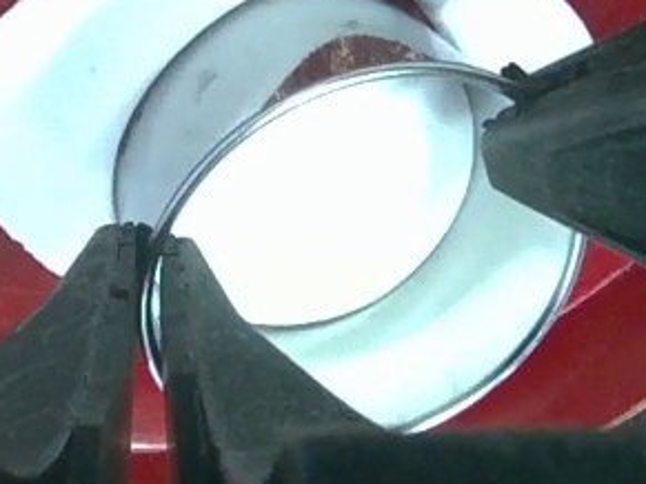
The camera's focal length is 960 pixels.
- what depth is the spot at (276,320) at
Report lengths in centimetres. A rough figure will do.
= 18
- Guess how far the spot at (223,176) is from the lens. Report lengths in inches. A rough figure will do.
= 6
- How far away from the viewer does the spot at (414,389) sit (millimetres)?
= 184
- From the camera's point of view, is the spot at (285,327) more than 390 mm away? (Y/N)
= N
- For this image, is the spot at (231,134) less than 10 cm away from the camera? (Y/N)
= N
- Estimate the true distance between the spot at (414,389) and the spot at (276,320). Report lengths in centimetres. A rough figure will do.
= 3
